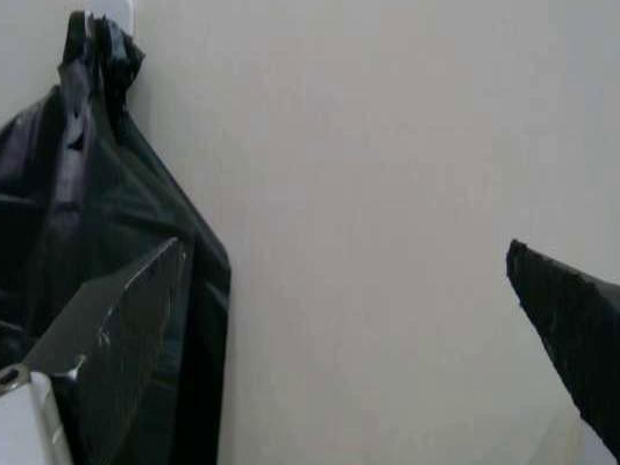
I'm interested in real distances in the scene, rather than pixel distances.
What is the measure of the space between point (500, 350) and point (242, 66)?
0.364 meters

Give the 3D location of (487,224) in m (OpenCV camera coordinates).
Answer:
(0.191, -0.006, 0.407)

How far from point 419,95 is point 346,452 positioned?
0.306 m

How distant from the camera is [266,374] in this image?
0.421 metres

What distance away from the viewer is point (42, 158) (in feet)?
1.239

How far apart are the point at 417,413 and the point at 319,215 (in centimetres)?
19.9

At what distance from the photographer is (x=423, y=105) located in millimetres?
401

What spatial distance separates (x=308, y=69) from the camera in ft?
1.314

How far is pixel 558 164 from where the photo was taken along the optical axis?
15.85 inches

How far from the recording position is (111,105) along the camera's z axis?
377 millimetres

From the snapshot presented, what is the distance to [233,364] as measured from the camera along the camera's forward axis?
16.57 inches

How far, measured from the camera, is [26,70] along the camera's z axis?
400 millimetres

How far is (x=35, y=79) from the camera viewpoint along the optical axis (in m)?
0.401

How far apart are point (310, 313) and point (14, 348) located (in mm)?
321

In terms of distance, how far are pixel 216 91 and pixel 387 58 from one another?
18.3 centimetres

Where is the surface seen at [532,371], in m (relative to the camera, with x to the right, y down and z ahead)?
(0.245, 0.115, 0.416)

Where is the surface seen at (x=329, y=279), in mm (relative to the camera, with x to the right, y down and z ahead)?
(21, 39, 413)

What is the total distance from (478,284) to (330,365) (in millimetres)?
174
